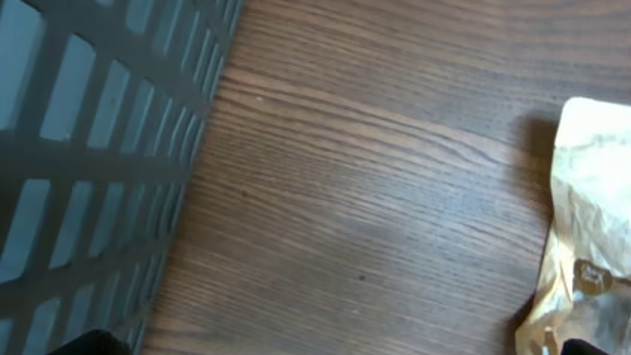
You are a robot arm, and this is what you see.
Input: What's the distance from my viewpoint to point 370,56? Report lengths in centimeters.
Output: 30.6
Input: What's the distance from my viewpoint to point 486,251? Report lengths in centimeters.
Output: 29.5
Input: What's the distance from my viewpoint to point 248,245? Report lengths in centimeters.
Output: 30.7
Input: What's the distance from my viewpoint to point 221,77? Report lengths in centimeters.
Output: 31.2
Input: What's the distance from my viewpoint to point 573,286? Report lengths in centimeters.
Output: 28.1
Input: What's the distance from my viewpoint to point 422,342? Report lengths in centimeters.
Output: 29.5
